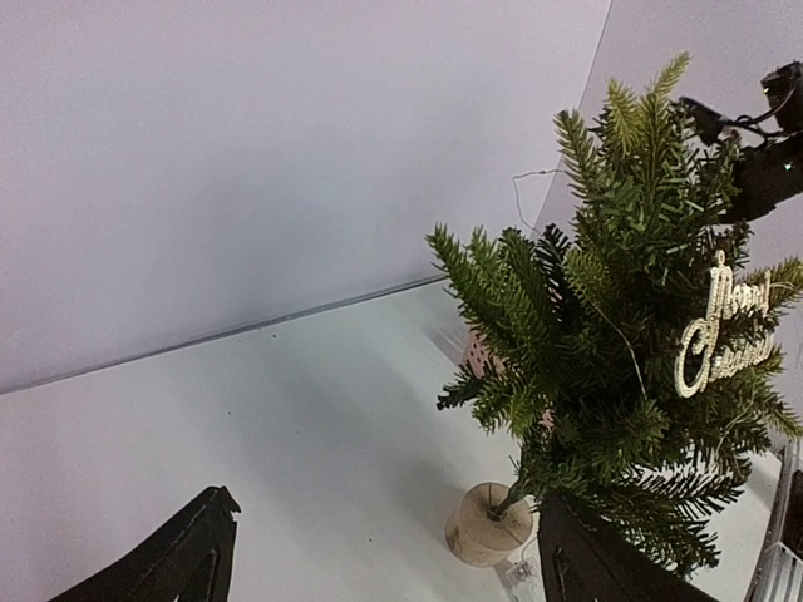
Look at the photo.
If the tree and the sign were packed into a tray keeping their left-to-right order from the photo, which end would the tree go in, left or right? Left.
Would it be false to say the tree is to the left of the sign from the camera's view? No.
